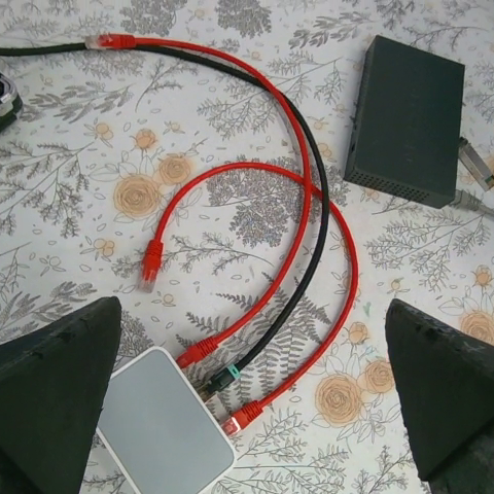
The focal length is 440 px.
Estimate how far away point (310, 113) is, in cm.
43.4
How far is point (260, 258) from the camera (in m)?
0.38
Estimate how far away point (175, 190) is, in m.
0.39
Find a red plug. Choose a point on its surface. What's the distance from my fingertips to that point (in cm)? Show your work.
Where the fingertips would meet: pixel (249, 307), depth ≈ 14.9 cm
Red plug: pixel (152, 259), depth ≈ 35.0 cm
Forward = object depth - fingertip depth = 35.0 - 14.9 = 20.1 cm
Right of the fingertips ≈ -8.0 cm
Down from the fingertips ≈ -1.2 cm
Straight-line distance = √(forward² + right² + down²) = √(20.1² + (-8.0)² + (-1.2)²) = 21.7 cm
